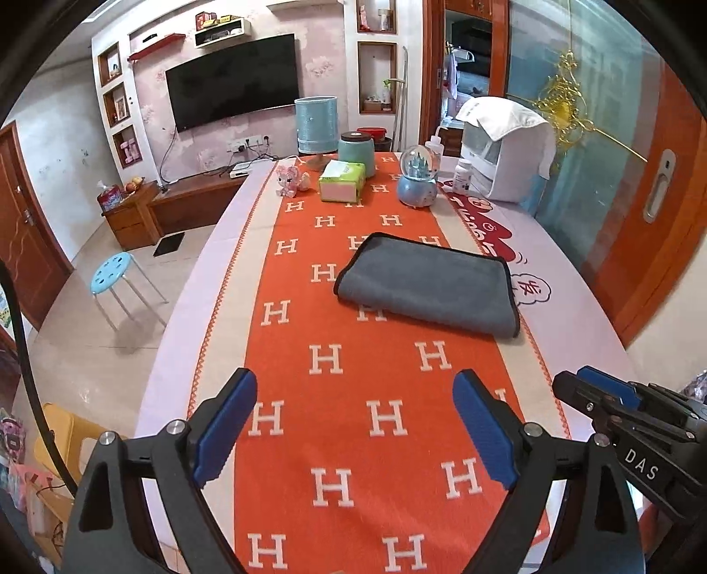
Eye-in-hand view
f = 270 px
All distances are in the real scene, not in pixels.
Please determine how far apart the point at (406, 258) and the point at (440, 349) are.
around 189 mm
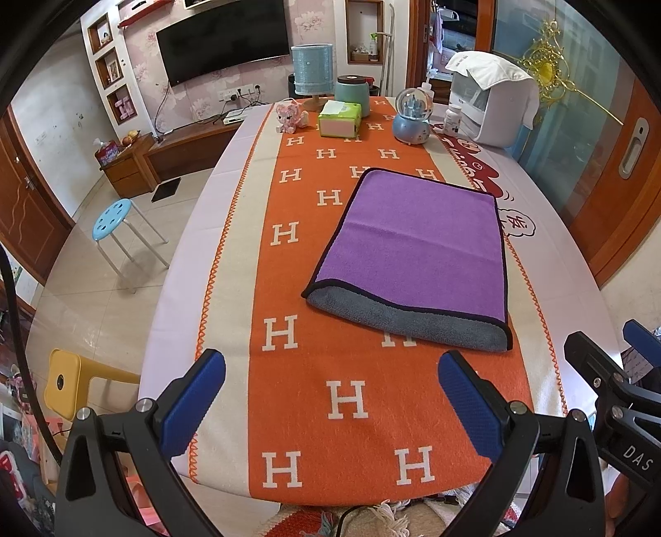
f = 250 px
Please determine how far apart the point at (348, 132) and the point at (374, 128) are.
around 110 mm
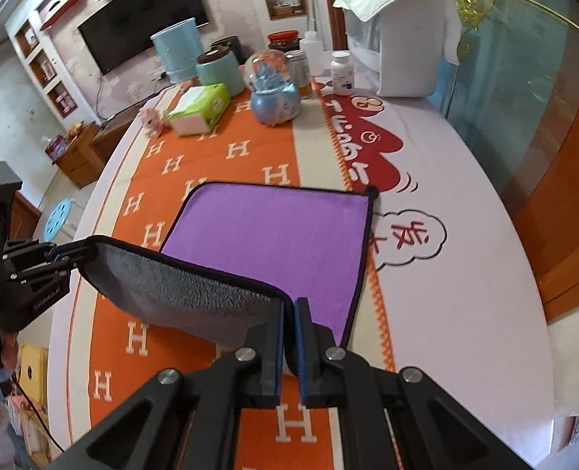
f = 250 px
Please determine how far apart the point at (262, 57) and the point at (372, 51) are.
around 225 mm
